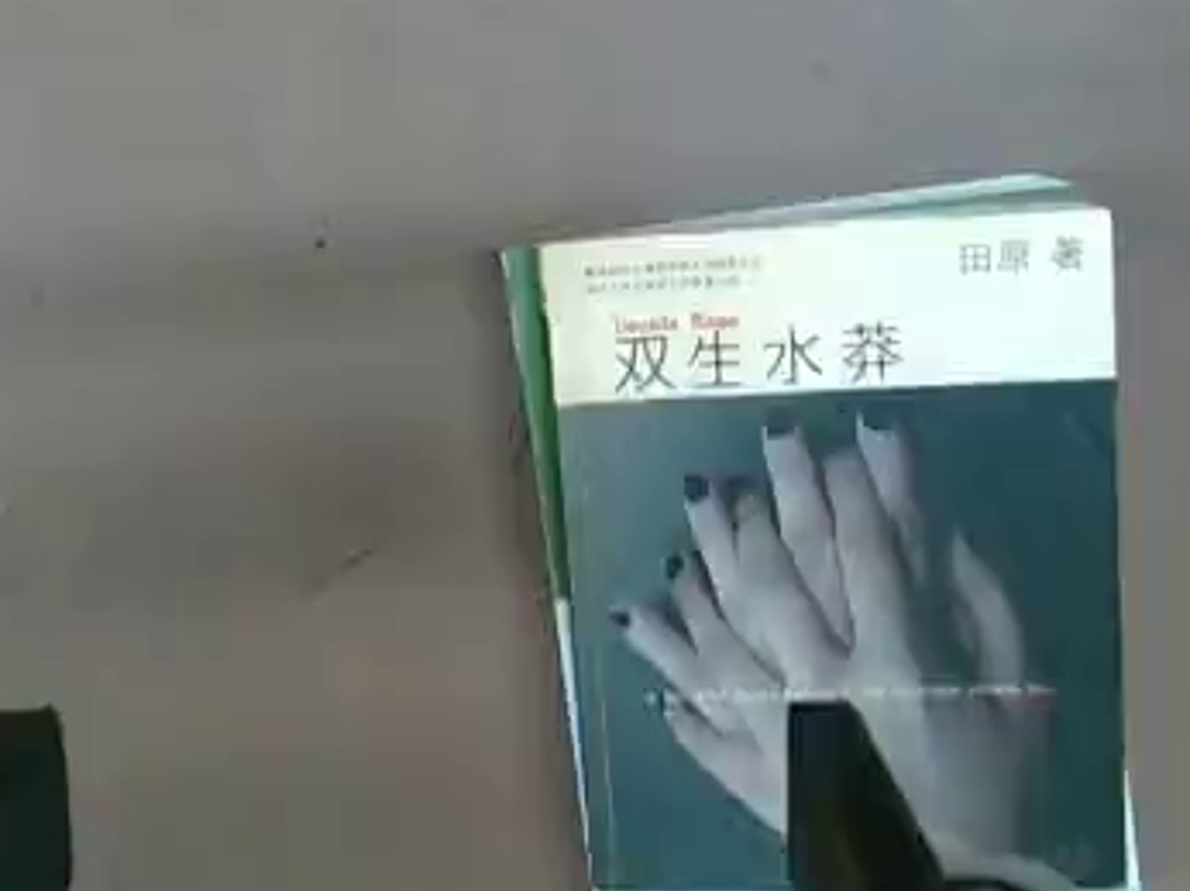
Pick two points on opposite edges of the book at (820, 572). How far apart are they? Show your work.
Physical size: about 17.1 cm
Opposite edges: (551, 586), (1114, 557)
Apparent size = sqrt((1114 - 551)^2 + (586 - 557)^2) = 564 px
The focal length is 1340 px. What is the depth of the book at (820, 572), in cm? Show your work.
Distance = focal length * physical size / apparent size = 1340 * 17.1 / 564 = 40.6 cm
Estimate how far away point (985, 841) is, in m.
0.414
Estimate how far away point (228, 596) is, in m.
0.476
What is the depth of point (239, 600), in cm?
47.6
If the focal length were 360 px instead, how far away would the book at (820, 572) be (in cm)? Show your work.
Distance = focal length * physical size / apparent size = 360 * 17.1 / 564 = 10.9 cm
